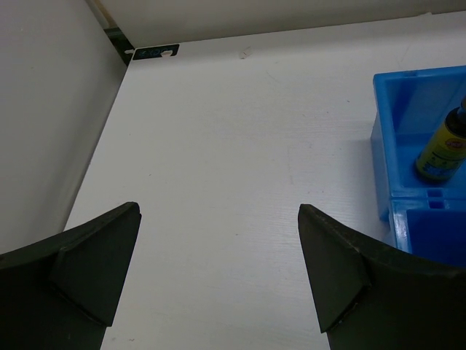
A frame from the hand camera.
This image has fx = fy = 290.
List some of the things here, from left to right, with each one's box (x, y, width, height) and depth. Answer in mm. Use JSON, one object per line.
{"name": "blue plastic bin", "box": [371, 66, 95, 156], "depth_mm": 346}
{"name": "blue plastic bin", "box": [385, 200, 81, 67], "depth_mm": 291}
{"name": "yellow bottle", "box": [415, 96, 51, 86], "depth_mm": 303}

